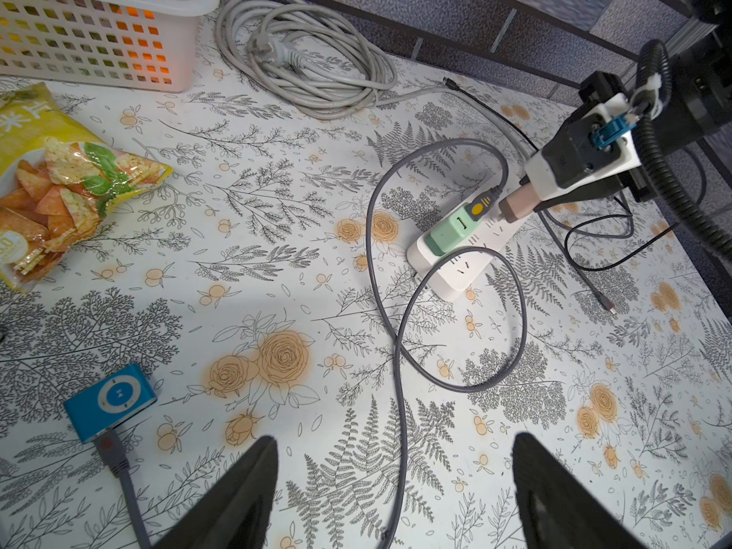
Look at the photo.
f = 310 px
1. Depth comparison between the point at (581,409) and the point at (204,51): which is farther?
The point at (204,51).
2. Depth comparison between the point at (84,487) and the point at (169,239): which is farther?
The point at (169,239).
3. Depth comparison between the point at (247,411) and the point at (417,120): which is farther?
The point at (417,120).
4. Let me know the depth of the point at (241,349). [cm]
26.1 centimeters.
